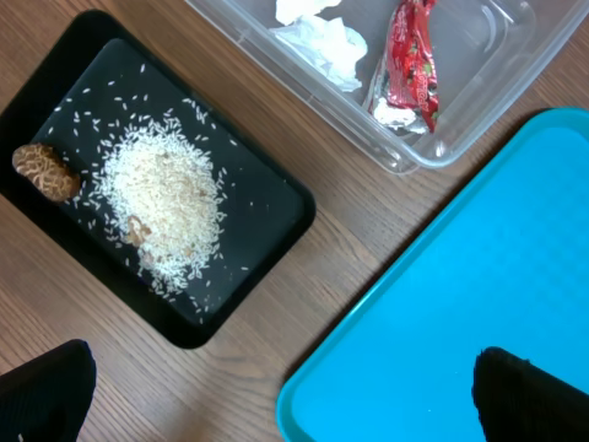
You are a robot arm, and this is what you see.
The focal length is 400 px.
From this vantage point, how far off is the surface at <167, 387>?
Looks like 401 millimeters.

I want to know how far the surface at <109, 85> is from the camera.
Estimated at 377 millimeters.

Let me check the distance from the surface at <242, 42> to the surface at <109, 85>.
It comes to 133 millimeters.

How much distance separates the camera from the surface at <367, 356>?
I'd estimate 391 millimeters.

